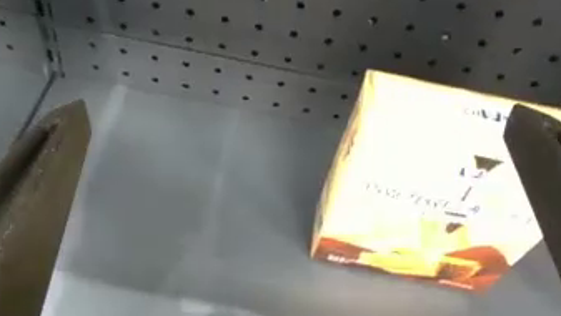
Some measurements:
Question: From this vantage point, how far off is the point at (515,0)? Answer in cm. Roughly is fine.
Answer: Approximately 34 cm.

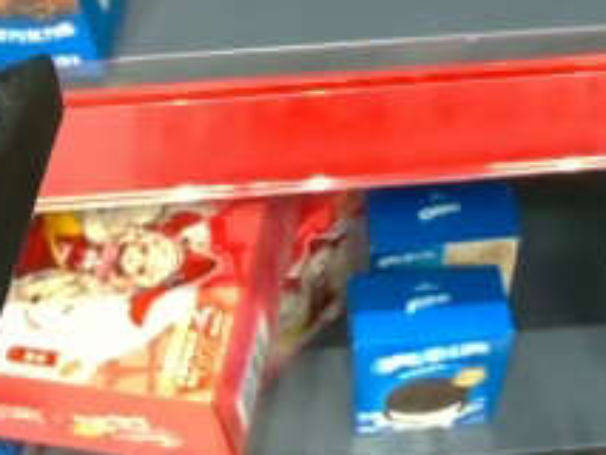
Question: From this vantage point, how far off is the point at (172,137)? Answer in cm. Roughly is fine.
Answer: Approximately 31 cm.

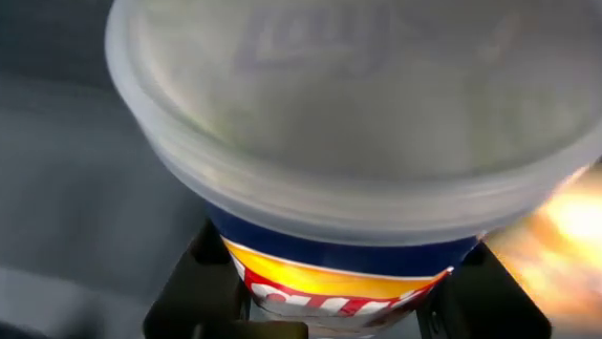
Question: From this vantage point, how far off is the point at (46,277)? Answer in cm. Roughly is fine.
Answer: Approximately 30 cm.

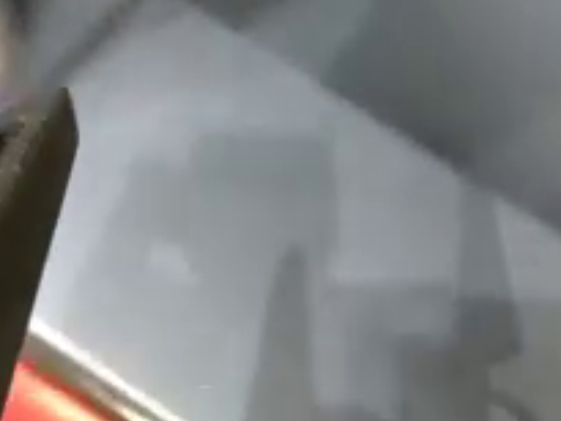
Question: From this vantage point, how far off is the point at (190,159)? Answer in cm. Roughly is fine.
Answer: Approximately 31 cm.

